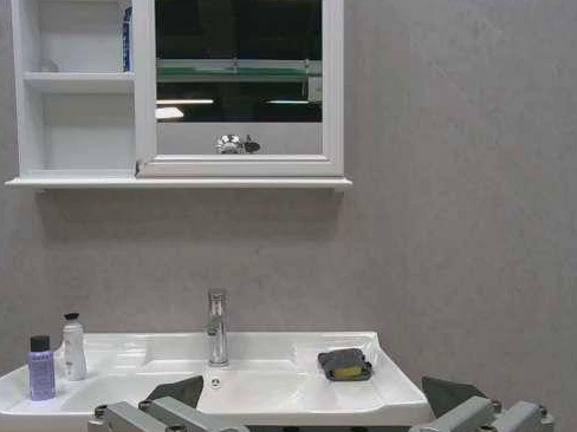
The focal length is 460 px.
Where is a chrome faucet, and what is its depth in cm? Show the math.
Location: (216, 296)
Edge pixels: (215, 289), (218, 366)
Span in pixels = √((218 − 215)² + (366 − 289)²) = 77 px
Physical span ≈ 19.2 cm
Distance = focal length × physical span / span in pixels = 460 × 19.2 / 77 = 114.7 cm
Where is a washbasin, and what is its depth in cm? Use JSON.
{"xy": [271, 383], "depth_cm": 108.0}
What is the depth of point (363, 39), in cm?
116.3
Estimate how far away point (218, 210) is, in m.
1.187
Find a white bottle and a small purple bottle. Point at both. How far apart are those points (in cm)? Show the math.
White bottle: pixel (75, 358), depth ≈ 101.7 cm
Small purple bottle: pixel (40, 358), depth ≈ 87.7 cm
Offset in the image plane ≈ 2.4 cm
Depth offset = 101.7 − 87.7 = 14.0 cm
Distance = √(offset in the image plane² + depth offset²) = √(2.4² + 14.0²) = 14.2 cm
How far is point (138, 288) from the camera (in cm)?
119.8
